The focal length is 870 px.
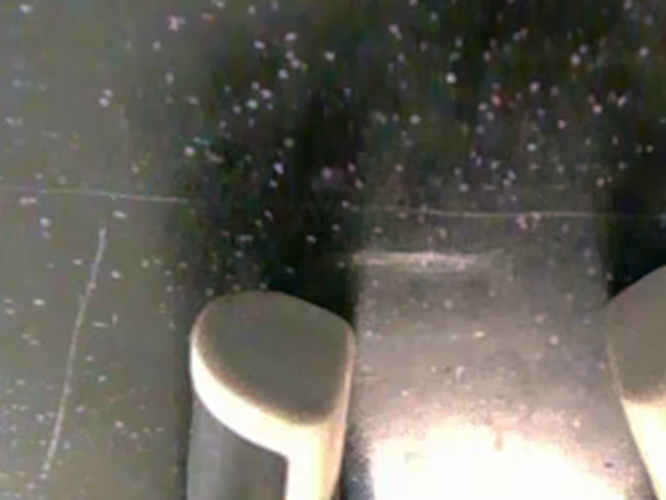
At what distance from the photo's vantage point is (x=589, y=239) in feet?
0.240

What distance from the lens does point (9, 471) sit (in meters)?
0.094

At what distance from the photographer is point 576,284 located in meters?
0.075

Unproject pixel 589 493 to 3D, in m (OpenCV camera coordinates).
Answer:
(0.027, 0.025, 0.087)

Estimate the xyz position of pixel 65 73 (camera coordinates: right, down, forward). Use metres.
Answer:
(-0.020, -0.014, 0.073)

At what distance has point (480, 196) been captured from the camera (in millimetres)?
73

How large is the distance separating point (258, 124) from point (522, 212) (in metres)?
0.023

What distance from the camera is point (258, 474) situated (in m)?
0.077

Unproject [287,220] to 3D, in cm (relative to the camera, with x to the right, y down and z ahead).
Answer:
(-0.3, -0.2, 7.6)

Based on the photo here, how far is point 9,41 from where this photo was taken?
0.238ft

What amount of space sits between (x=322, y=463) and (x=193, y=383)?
1.3 centimetres

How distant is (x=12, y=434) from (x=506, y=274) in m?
0.052

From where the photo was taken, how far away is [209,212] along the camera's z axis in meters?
0.077

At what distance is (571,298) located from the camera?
0.076 m

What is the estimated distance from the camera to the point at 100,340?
0.279ft

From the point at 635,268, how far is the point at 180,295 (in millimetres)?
41

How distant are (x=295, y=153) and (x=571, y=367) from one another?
32mm

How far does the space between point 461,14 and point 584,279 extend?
0.084 feet
